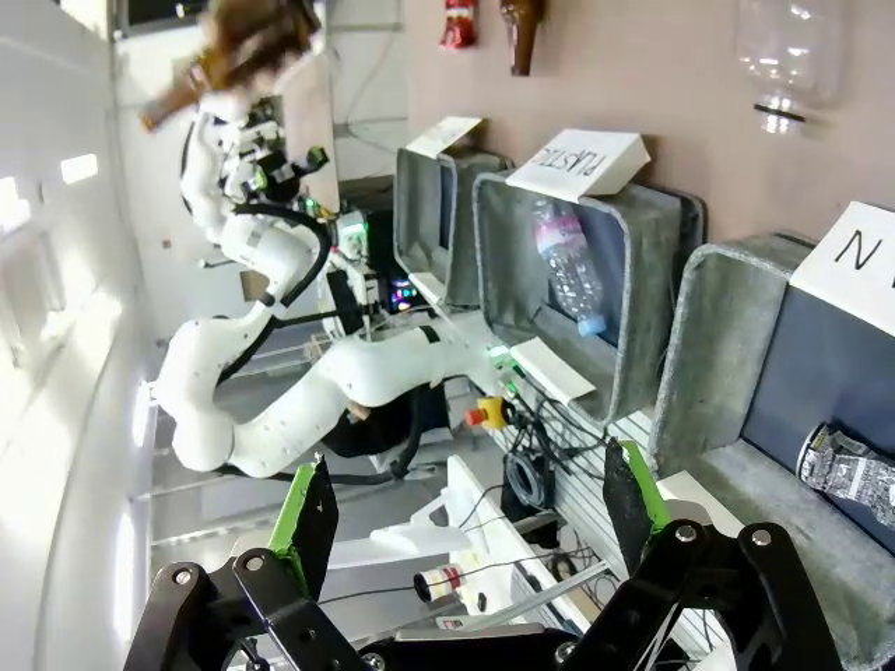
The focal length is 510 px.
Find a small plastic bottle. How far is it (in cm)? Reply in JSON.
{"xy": [561, 241], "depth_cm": 56.8}
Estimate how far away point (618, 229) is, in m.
0.521
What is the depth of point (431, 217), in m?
0.934
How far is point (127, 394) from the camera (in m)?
3.908
